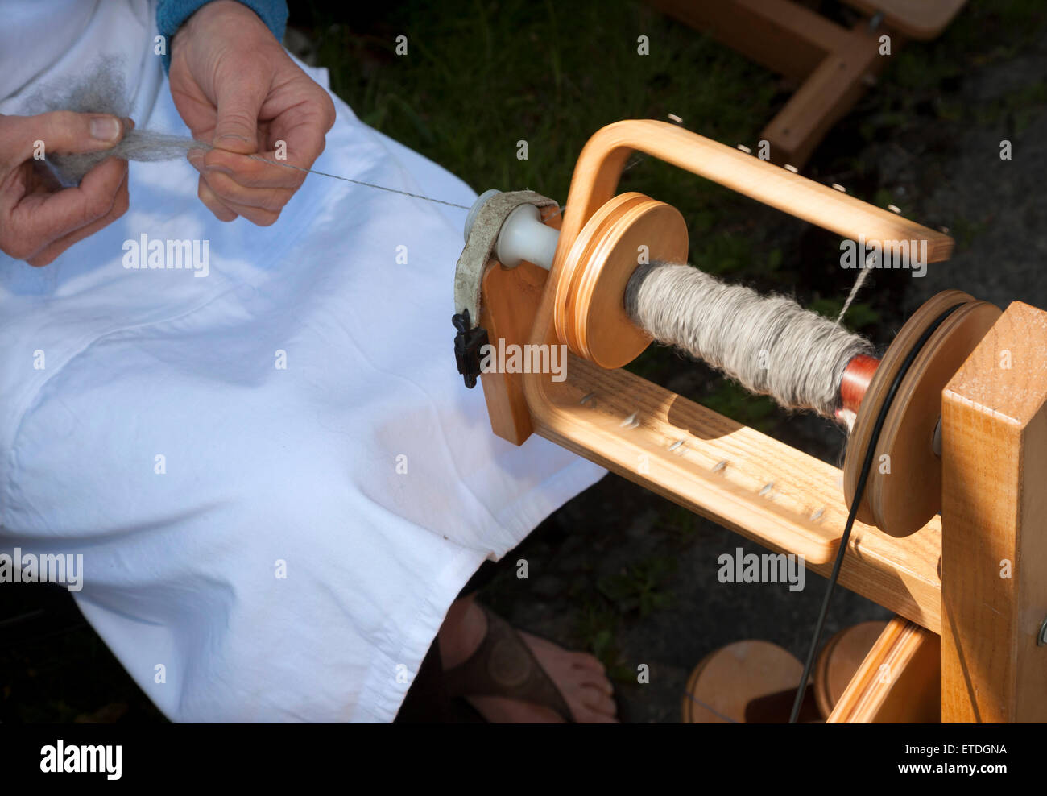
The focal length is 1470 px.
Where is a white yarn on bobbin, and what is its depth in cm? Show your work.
Position in the image: (746, 334)
Edge pixels: (629, 283), (841, 376)
Apparent span = √((841 − 629)² + (376 − 283)²) = 232 px
Physical span ≈ 9.9 cm
Depth = focal length × physical span ÷ apparent span = 1470 × 9.9 ÷ 232 = 62.7 cm
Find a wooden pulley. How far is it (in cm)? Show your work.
Position in the image: (911, 414)
Edge pixels: (875, 524), (953, 290)
Apparent span = √((953 − 875)² + (524 − 290)²) = 247 px
Physical span ≈ 9.6 cm
Depth = focal length × physical span ÷ apparent span = 1470 × 9.6 ÷ 247 = 57.1 cm
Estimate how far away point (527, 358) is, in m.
0.670
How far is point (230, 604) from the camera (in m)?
0.691
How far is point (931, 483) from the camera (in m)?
0.598
